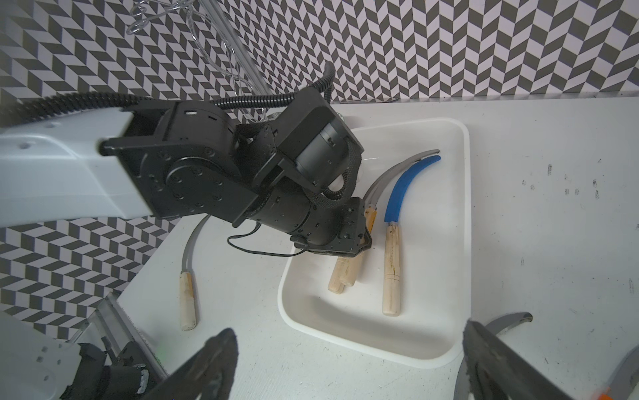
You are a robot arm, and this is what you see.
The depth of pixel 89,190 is 13 cm.
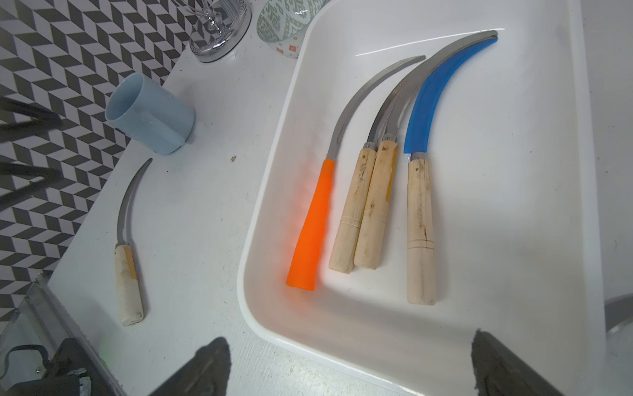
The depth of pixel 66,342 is 38 cm.
